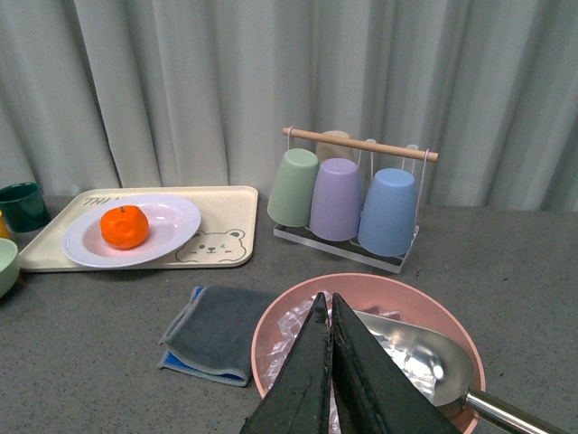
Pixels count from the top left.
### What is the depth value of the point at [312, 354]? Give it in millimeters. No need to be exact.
75 mm from the camera.

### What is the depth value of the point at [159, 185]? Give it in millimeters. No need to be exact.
799 mm from the camera.

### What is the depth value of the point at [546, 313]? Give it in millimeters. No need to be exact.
489 mm from the camera.

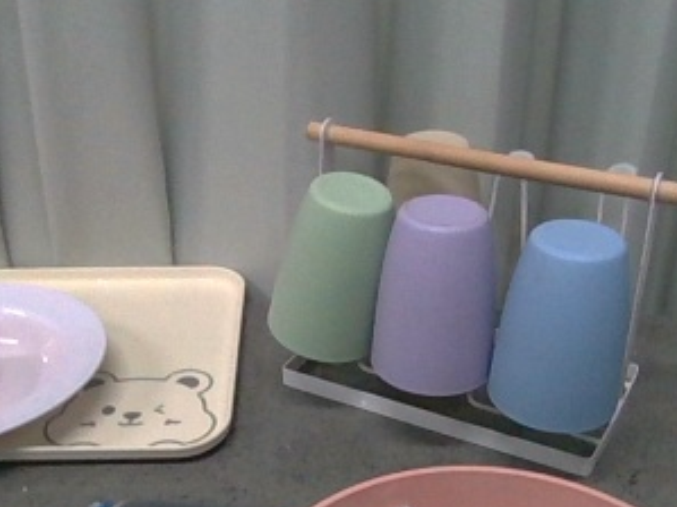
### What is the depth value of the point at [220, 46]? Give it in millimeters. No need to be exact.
716 mm from the camera.

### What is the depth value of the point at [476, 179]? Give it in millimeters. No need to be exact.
620 mm from the camera.

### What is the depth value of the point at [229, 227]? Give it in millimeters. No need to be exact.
790 mm from the camera.

